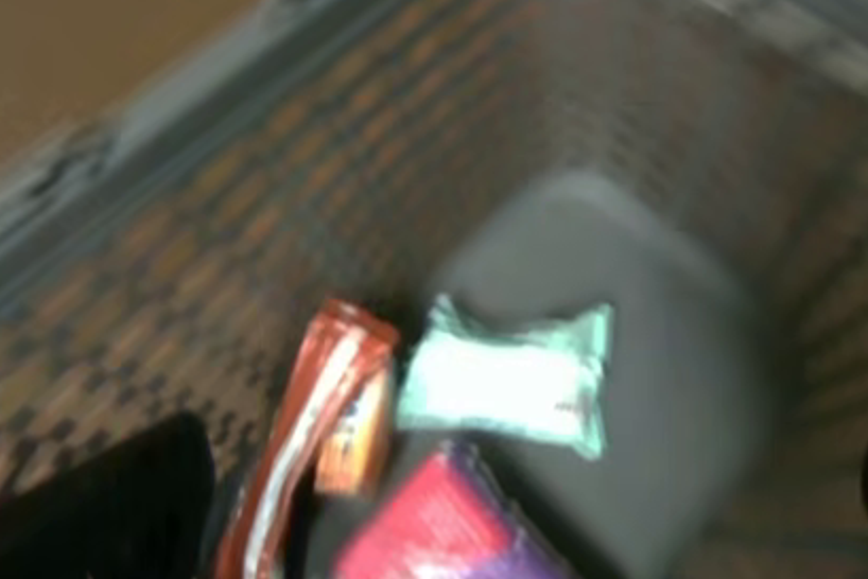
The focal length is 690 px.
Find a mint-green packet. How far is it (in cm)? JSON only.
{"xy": [508, 382], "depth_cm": 40.3}
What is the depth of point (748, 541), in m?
0.347
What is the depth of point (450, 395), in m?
0.404
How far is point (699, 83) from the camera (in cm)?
34.4
